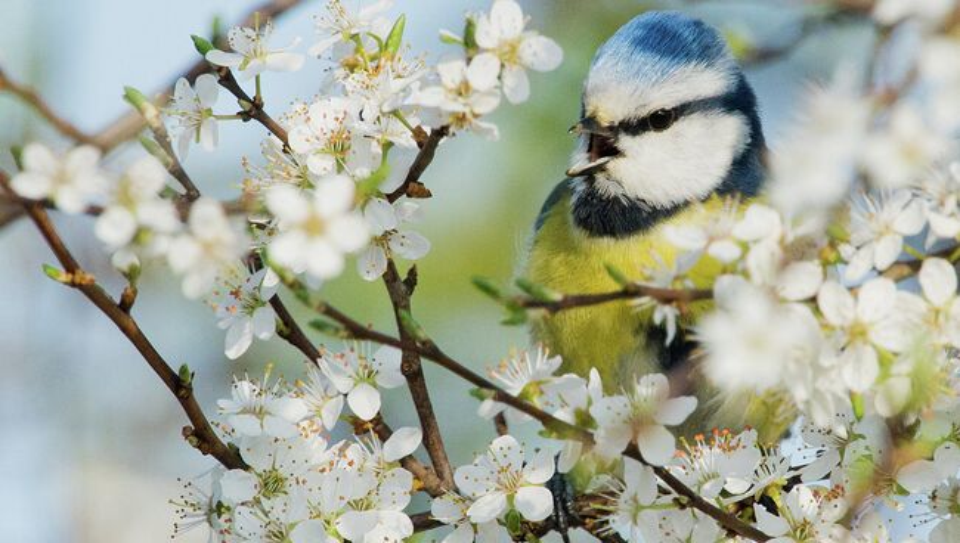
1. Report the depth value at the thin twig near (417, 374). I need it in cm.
23.6 centimeters
